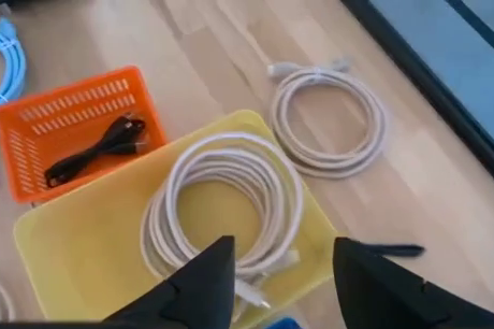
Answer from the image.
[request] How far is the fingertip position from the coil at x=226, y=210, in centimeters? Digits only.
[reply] 28
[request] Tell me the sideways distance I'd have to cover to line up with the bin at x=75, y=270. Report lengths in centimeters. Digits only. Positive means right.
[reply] -20
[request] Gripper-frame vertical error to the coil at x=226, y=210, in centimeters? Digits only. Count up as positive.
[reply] -10
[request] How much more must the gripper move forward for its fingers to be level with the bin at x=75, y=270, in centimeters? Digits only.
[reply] 21
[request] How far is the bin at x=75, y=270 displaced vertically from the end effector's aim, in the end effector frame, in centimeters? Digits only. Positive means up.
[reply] -15
